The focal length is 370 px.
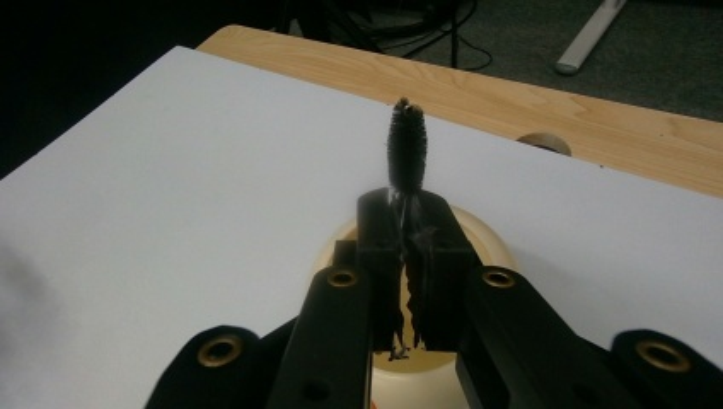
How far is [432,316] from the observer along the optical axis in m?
0.080

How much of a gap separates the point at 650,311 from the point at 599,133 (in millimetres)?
170

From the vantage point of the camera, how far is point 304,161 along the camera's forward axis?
0.366 meters

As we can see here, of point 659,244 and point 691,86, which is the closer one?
point 659,244

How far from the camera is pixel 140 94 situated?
1.691ft

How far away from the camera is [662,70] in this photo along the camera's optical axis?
1.126 meters

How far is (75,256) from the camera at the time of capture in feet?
1.188

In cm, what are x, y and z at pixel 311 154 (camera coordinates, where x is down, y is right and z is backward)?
(-4.9, -4.9, -36.9)

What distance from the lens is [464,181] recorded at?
0.309m

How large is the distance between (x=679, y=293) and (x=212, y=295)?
326 millimetres

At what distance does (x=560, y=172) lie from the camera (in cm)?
29.3

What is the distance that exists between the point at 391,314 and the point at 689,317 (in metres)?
0.237

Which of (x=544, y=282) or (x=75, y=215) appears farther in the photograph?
(x=75, y=215)

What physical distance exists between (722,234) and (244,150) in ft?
1.307

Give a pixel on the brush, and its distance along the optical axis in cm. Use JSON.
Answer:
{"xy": [406, 149], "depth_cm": 9.1}

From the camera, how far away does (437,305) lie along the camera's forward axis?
0.259ft

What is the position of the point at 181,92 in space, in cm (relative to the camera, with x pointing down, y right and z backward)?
(-14.9, -23.9, -49.2)

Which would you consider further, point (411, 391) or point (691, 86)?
point (691, 86)
